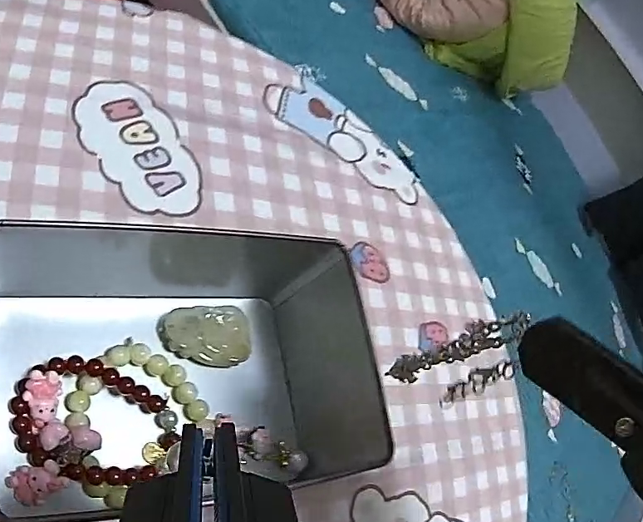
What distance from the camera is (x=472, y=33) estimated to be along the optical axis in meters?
1.185

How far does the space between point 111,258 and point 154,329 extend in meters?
0.053

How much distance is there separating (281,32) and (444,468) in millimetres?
838

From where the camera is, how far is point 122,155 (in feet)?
0.827

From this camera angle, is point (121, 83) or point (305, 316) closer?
point (305, 316)

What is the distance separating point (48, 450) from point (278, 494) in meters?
0.117

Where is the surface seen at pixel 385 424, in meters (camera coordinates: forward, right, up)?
(0.189, 0.026, -0.061)

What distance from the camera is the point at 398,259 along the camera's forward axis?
34.0 centimetres

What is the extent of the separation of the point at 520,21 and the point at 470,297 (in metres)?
1.086

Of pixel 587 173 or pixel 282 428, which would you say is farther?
pixel 587 173

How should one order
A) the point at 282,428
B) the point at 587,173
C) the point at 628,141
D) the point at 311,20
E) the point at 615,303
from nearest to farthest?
the point at 282,428
the point at 311,20
the point at 615,303
the point at 628,141
the point at 587,173

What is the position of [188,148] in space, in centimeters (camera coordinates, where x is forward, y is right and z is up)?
(27.9, -7.4, 6.5)

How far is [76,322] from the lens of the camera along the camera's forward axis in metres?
0.199

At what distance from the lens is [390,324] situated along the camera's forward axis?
0.310 meters

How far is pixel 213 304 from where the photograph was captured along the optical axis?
0.243 metres

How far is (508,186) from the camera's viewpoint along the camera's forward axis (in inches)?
45.58

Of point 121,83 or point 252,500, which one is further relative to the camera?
point 121,83

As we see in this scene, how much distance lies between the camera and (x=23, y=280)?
174 mm

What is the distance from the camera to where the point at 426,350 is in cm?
31.9

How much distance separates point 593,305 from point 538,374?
1252 millimetres

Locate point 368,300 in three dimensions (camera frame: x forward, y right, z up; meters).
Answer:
(0.308, 0.029, -0.023)

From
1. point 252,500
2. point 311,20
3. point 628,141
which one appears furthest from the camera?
point 628,141

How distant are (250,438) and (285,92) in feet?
0.789
